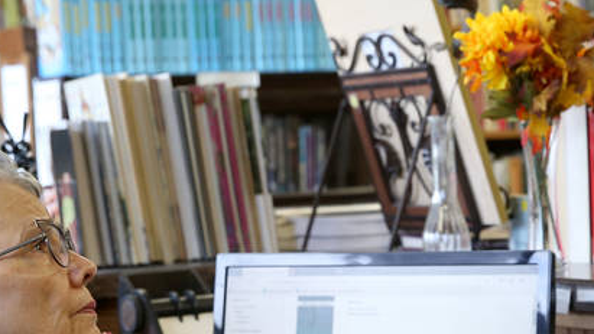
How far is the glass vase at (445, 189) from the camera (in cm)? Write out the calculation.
Edge pixels: (447, 116), (446, 252)
Actual span ≈ 22.6 cm
Span in pixels = √((447 − 446)² + (252 − 116)²) = 136 px
Focal length ≈ 1470 px
Distance from the camera = focal length × actual span ÷ span in pixels = 1470 × 22.6 ÷ 136 = 244.3 cm
